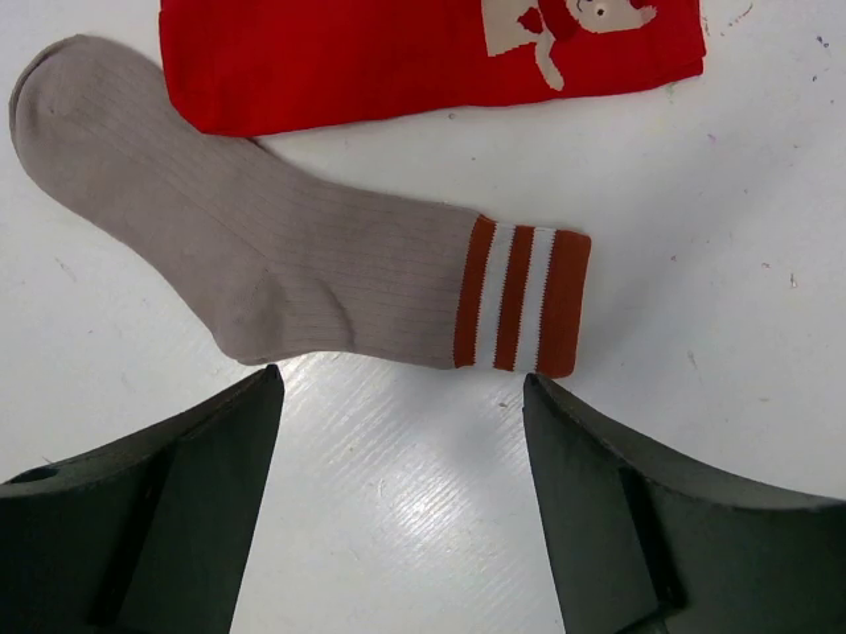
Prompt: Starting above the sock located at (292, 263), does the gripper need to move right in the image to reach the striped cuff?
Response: Yes.

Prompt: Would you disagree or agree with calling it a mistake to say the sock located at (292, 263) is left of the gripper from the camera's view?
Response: Disagree.

